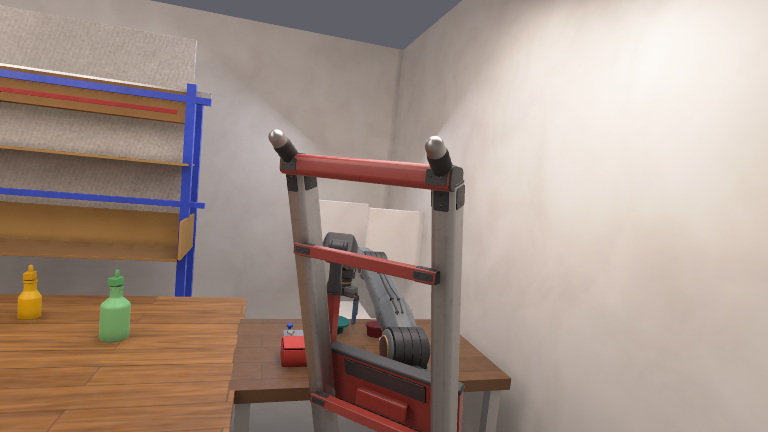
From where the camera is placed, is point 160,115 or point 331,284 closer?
point 331,284

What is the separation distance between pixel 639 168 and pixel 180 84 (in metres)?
2.529

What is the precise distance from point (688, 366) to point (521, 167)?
3.404ft

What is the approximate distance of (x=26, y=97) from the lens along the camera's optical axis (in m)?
2.245

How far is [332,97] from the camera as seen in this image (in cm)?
369.6

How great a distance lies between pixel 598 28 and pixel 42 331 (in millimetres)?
2486

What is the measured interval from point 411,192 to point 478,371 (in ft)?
5.891

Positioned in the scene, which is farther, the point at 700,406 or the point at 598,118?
the point at 598,118

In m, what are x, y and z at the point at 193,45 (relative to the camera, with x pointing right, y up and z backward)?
(-1.185, 1.060, -2.596)

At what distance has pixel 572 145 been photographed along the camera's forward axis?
1621mm

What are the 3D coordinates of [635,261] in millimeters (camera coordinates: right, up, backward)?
(792, -143, -1314)

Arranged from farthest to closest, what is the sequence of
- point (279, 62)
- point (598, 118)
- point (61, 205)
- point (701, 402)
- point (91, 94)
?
point (279, 62) > point (61, 205) > point (91, 94) > point (598, 118) > point (701, 402)

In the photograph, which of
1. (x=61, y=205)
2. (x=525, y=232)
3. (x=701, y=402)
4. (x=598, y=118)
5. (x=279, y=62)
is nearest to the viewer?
(x=701, y=402)

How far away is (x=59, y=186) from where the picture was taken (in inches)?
97.84

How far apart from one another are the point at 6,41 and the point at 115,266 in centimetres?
173.2

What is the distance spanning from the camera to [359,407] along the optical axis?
1.126 m

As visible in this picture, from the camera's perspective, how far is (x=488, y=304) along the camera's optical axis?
2118 mm

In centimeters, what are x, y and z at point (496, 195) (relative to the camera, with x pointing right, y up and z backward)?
(57.2, 10.4, -212.0)

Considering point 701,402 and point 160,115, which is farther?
point 160,115

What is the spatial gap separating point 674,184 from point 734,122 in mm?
212

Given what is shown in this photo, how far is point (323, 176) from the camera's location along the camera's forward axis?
928 mm

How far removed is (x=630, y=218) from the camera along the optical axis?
1.343 meters

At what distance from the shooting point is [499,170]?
6.924 feet
